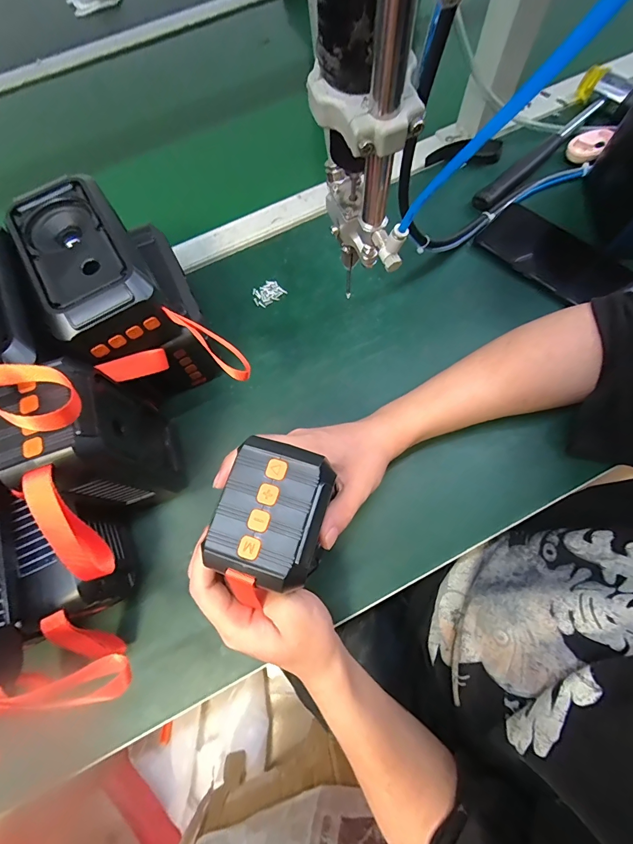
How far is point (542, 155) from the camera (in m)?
0.433
